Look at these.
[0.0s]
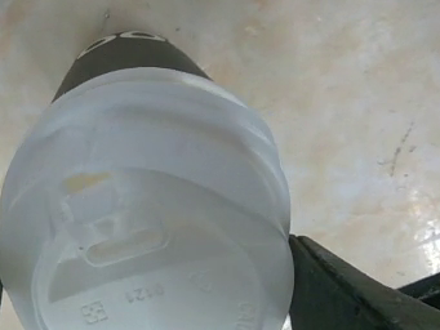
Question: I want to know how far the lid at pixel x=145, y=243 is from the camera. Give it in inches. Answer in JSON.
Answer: {"value_in": 5.1}

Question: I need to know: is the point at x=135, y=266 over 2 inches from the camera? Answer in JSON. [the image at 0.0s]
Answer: {"value": true}

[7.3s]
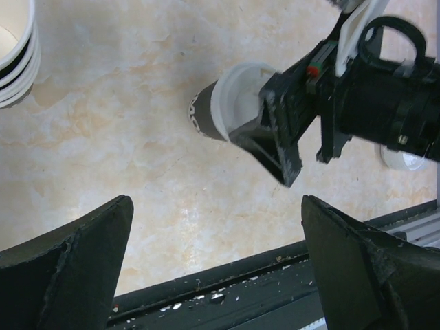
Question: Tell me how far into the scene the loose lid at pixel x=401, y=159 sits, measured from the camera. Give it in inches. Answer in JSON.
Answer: {"value_in": 22.1}

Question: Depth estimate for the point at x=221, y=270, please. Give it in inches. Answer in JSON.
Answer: {"value_in": 16.9}

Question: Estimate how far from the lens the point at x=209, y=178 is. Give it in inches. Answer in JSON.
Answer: {"value_in": 16.2}

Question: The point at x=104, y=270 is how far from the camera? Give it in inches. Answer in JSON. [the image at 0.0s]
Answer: {"value_in": 5.2}

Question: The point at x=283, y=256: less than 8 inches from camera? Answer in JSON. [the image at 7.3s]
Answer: {"value": false}

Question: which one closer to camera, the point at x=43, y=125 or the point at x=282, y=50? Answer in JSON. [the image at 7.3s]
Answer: {"value": "point at x=43, y=125"}

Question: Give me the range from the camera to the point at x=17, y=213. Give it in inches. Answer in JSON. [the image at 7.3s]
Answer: {"value_in": 11.9}

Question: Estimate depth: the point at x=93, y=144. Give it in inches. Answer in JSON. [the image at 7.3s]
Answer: {"value_in": 13.2}

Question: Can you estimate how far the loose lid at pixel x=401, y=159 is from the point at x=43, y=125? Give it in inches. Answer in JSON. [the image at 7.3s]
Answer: {"value_in": 23.1}

